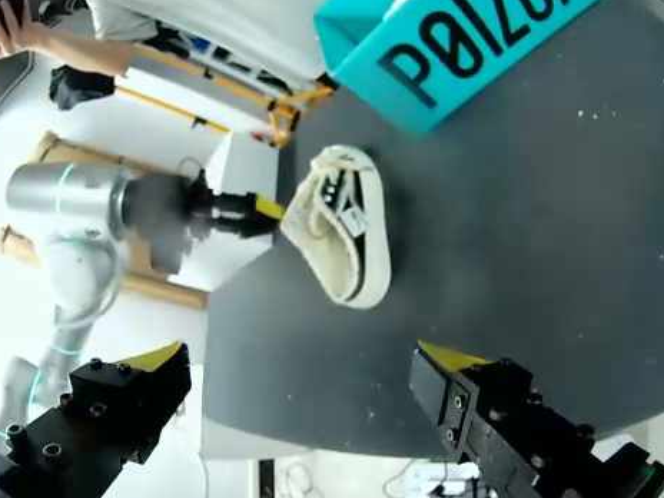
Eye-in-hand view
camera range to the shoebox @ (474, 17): 9.1 in
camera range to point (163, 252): 11.7 in
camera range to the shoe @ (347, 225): 14.2 in
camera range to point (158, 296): 55.3 in
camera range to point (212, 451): 39.7 in
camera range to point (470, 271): 11.3 in
